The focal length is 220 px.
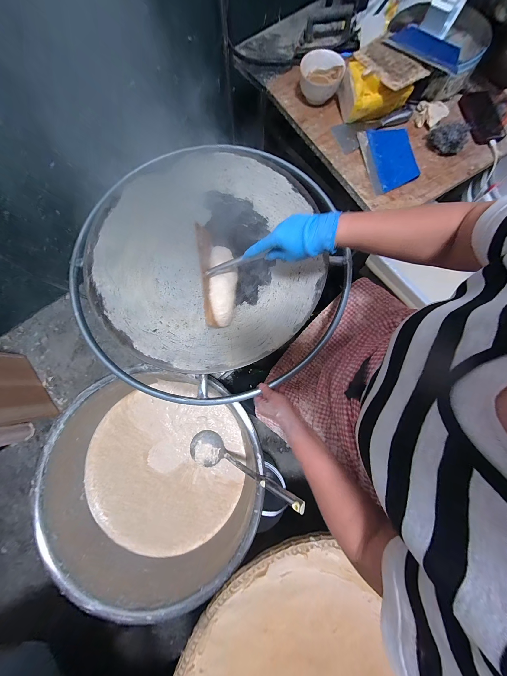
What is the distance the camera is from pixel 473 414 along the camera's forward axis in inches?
6.97

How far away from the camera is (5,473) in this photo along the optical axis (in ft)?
3.027

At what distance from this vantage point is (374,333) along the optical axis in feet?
1.703

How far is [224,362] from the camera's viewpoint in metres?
0.470

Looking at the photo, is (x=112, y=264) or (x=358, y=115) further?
(x=358, y=115)

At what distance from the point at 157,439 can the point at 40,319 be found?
0.927m

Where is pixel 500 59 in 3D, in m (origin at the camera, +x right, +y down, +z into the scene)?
(0.668, -0.754, 0.582)

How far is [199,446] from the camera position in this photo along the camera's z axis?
0.697 meters

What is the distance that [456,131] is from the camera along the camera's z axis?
0.549m

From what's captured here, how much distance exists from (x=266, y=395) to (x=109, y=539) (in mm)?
670

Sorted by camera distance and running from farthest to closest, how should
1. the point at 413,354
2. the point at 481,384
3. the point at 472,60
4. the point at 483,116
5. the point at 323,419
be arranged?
the point at 483,116 → the point at 472,60 → the point at 323,419 → the point at 413,354 → the point at 481,384

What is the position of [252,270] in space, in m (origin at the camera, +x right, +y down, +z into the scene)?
(-0.003, -0.159, 0.507)

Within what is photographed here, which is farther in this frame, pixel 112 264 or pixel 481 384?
pixel 112 264

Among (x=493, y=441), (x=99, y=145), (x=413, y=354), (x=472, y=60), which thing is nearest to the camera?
(x=493, y=441)

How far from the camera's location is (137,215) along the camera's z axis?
529 millimetres

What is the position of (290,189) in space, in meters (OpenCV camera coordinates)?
(0.094, -0.379, 0.549)

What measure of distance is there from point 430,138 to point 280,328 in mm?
658

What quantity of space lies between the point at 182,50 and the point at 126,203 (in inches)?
23.37

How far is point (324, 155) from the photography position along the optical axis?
591 mm

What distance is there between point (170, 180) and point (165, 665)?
5.397ft

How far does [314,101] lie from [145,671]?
1.930 meters

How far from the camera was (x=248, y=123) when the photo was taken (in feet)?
2.725
